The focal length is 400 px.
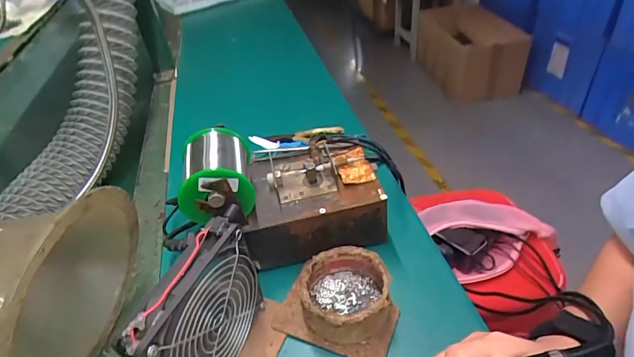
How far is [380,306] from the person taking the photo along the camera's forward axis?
0.346m

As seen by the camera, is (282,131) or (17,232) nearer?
(17,232)

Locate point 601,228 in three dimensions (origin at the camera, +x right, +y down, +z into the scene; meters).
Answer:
(1.253, 0.220, 1.757)

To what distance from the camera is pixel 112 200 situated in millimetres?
344

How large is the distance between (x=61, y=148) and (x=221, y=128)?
27.2 centimetres

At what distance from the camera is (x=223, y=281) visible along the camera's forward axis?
0.321m

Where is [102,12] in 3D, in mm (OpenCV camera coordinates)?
(-310, -240, 576)

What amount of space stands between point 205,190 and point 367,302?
18.9cm

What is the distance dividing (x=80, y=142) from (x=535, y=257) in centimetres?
76.6

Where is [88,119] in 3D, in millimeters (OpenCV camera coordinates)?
(-317, -82, 555)

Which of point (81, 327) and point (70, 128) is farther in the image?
point (70, 128)

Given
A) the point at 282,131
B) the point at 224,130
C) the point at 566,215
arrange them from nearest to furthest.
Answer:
the point at 224,130, the point at 282,131, the point at 566,215

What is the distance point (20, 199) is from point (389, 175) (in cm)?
43.3

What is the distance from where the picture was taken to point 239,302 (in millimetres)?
346

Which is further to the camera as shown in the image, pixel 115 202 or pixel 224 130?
pixel 224 130

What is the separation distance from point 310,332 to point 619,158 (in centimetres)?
191.9

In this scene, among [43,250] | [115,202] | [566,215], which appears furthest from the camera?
[566,215]

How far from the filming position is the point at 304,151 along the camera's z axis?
0.473m

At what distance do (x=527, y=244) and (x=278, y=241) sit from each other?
544 millimetres

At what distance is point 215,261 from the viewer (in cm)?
31.0

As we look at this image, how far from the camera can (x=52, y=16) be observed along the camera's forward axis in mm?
1194

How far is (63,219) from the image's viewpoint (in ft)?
0.902

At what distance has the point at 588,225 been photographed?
177.2 cm
